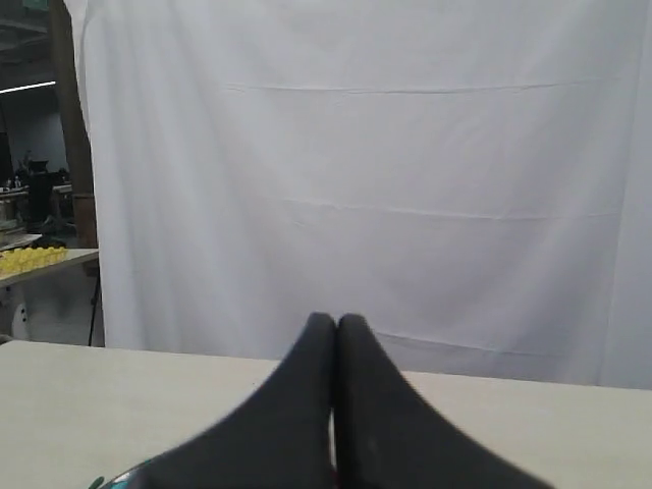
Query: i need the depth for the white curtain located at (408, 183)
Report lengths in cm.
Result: approx. 101.3 centimetres
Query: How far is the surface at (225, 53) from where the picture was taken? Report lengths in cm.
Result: approx. 107.2 centimetres
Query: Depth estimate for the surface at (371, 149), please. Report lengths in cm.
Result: approx. 102.2 centimetres
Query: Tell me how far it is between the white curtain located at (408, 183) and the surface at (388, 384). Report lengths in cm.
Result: approx. 94.7 centimetres
